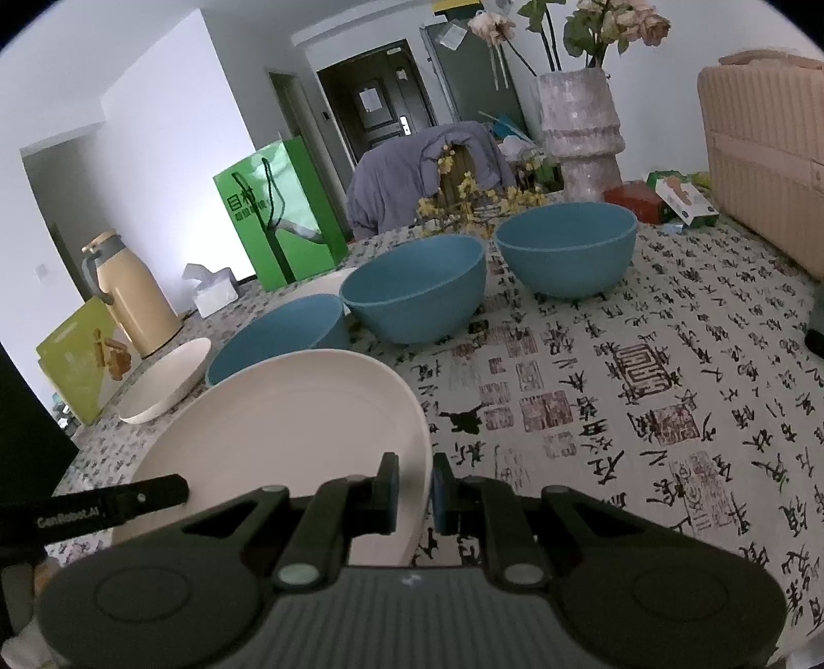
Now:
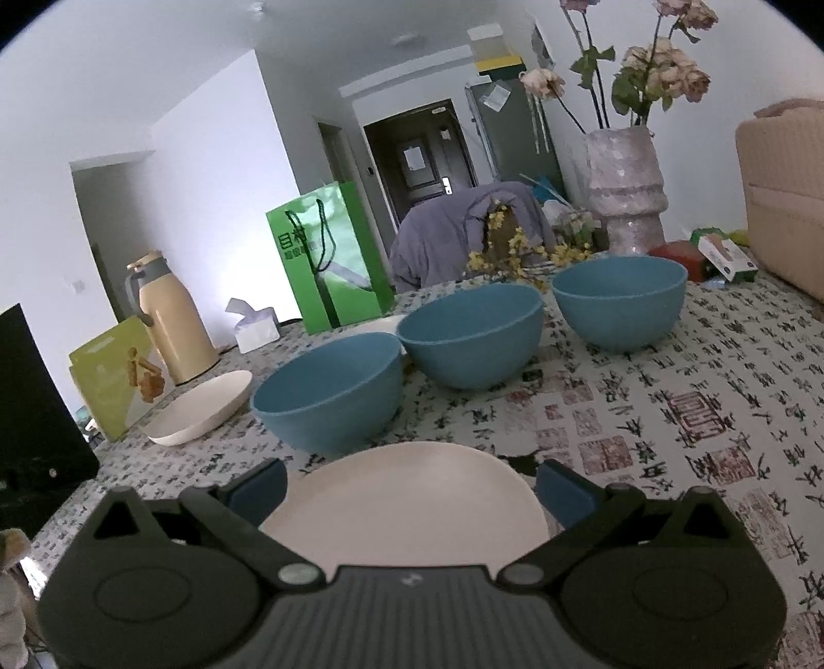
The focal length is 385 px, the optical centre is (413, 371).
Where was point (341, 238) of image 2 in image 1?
[290, 194]
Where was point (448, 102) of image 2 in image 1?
[404, 42]
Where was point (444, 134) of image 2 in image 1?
[400, 74]
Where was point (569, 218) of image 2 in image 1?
[529, 153]
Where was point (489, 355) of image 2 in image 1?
[429, 313]
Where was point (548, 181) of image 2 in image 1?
[508, 118]
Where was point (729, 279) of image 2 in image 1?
[687, 223]
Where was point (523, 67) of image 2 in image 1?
[480, 6]
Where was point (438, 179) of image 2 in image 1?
[395, 119]
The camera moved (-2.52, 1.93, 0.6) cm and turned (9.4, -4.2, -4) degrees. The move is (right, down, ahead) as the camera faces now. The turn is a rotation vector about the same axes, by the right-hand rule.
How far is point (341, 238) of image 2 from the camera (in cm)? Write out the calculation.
Match in image 1: (290, 194)
Lens distortion: too large to triangulate
Estimated depth ≈ 69.5 cm
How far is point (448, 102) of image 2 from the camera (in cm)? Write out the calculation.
Match in image 1: (404, 42)
Lens distortion: too large to triangulate
Estimated depth ≈ 406.2 cm
